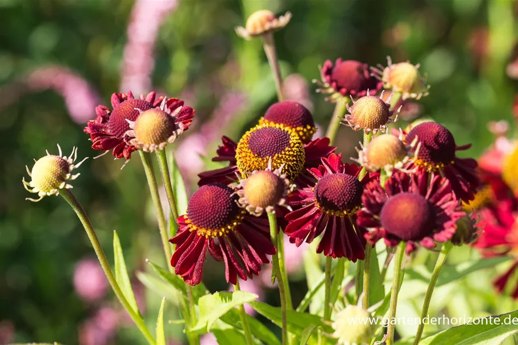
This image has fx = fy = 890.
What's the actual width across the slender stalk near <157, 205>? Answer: The width of the slender stalk near <157, 205> is 0.2 centimetres.
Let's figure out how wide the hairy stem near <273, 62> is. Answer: Side to side, the width of the hairy stem near <273, 62> is about 0.3 centimetres.
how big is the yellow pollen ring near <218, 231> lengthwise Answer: End to end, the yellow pollen ring near <218, 231> spans about 1.6 centimetres.
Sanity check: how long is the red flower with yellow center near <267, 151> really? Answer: The estimated length of the red flower with yellow center near <267, 151> is 4.5 centimetres.
